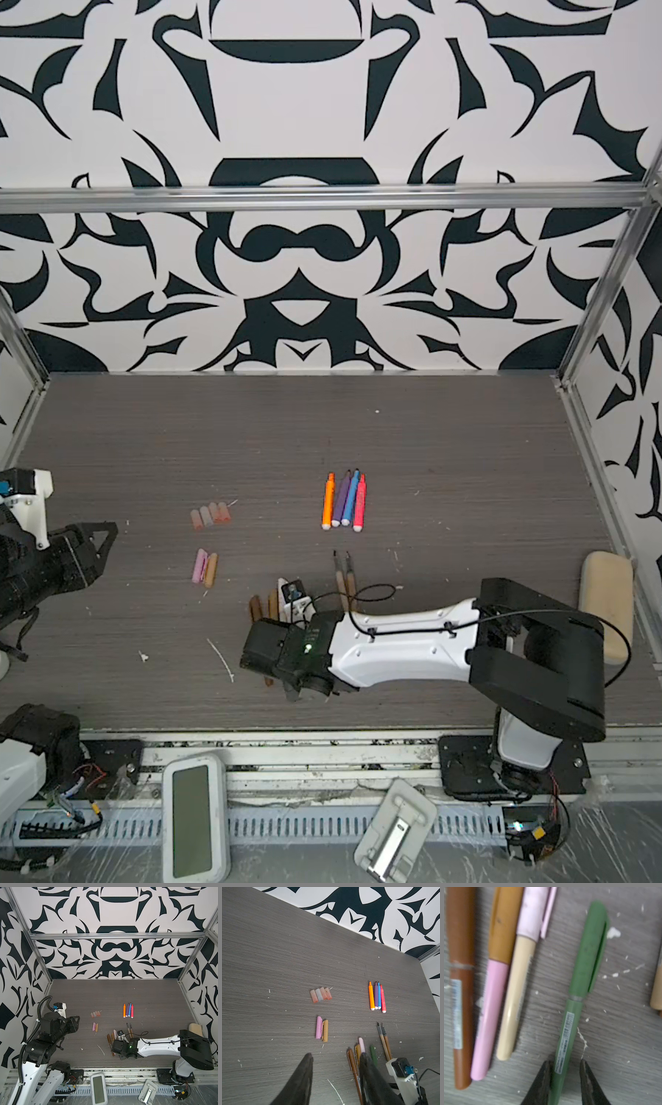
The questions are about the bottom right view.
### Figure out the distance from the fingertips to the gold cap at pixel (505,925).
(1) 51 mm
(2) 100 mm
2

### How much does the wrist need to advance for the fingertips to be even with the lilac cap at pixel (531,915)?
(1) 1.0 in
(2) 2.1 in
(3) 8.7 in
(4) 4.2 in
1

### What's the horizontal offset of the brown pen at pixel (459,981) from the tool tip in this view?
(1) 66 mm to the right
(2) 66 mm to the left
2

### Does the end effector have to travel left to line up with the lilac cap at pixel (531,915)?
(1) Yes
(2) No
1

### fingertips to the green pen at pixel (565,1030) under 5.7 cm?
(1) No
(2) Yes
2

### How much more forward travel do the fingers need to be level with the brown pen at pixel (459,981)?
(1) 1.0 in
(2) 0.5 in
2

